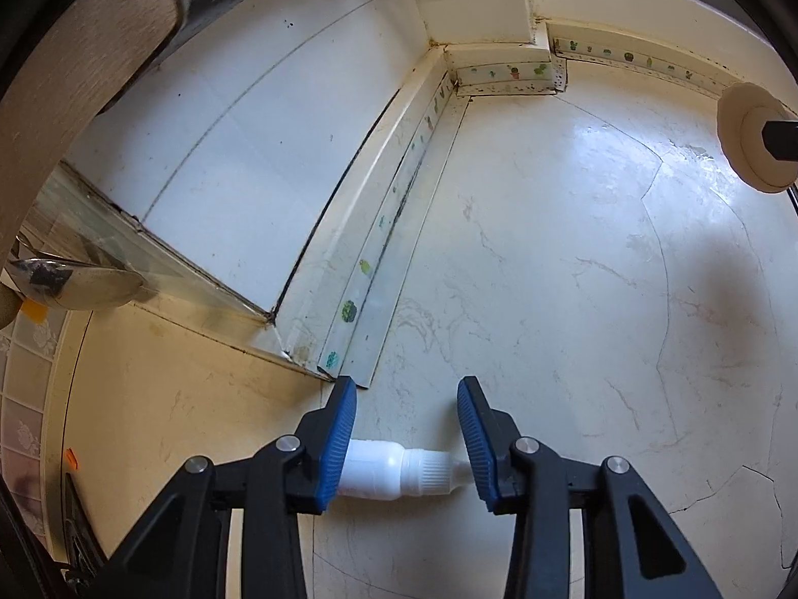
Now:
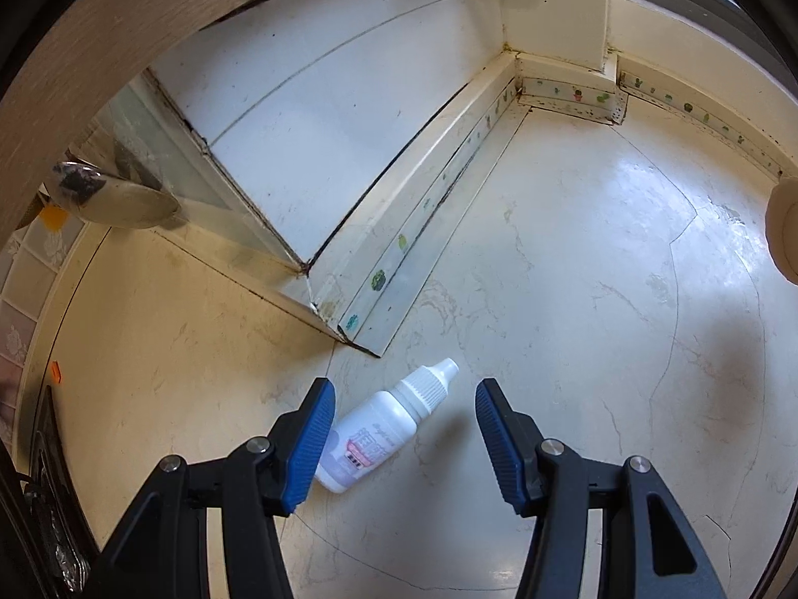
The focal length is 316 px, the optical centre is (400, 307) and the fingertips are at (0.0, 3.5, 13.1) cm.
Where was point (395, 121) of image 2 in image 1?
[329, 148]
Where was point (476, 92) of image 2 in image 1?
[410, 96]
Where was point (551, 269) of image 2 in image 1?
[523, 257]
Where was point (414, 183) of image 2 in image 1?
[363, 205]
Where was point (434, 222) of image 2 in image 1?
[394, 239]
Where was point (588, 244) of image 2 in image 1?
[556, 221]
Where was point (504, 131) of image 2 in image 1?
[447, 127]
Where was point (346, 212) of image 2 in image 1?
[299, 252]
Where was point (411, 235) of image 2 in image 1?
[373, 257]
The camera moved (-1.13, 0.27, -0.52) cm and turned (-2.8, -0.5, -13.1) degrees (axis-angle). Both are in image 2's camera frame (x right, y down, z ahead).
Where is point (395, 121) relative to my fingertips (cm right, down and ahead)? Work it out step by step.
Match in image 1: (329, 148)
Lens distortion: too large to triangulate
Estimated depth ≈ 13.6 cm
Right of the camera ≈ -0.3 cm
Down from the camera ≈ -9.1 cm
From the fingertips = (right, down, depth) − fingertips = (-0.3, -9.1, 13.6) − (0.0, 3.5, 13.1) = (-0.3, -12.6, 0.5) cm
Is that point where the fingertips would close? no
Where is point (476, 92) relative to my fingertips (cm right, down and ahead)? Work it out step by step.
Match in image 1: (410, 96)
Lens distortion: too large to triangulate
Estimated depth ≈ 17.2 cm
Right of the camera ≈ 5.1 cm
Down from the camera ≈ -14.4 cm
From the fingertips = (right, down, depth) − fingertips = (5.1, -14.4, 17.2) − (0.0, 3.5, 13.1) = (5.1, -17.9, 4.1) cm
Is that point where the fingertips would close? no
